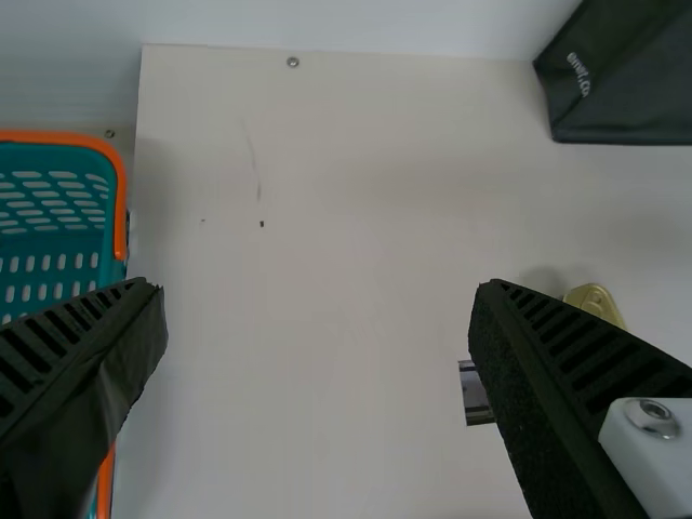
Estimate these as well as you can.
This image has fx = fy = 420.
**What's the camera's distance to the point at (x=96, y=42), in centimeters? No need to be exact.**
46 cm

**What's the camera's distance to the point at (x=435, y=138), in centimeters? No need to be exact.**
50 cm

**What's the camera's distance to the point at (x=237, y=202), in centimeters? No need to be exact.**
43 cm

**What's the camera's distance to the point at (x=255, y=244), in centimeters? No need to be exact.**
42 cm

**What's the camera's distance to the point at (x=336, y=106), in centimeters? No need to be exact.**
49 cm

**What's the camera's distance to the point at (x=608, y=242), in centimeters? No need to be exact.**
49 cm

